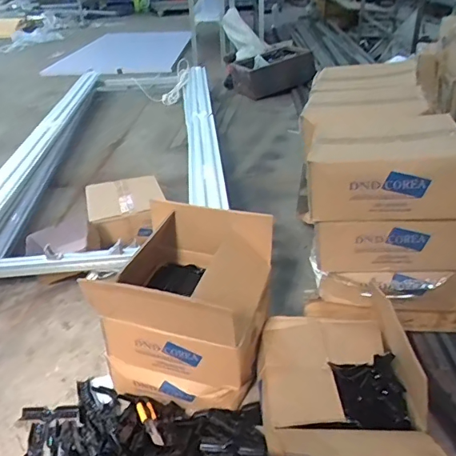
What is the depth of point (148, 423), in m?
0.98
